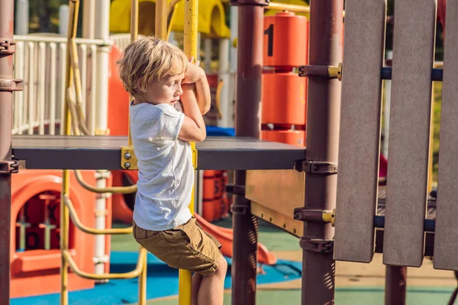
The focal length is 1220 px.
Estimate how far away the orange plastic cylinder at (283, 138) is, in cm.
740.5
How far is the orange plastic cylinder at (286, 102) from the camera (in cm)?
744.1
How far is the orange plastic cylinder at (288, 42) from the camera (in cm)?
752.0
